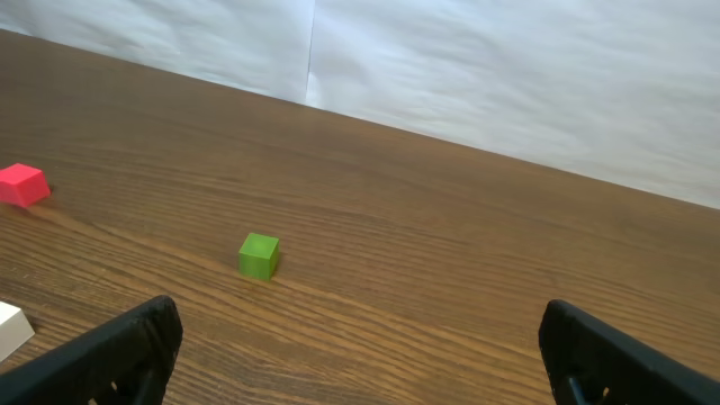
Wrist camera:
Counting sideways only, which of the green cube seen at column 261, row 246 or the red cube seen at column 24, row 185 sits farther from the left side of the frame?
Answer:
The green cube
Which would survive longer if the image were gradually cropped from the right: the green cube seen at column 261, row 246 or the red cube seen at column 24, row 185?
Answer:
The red cube
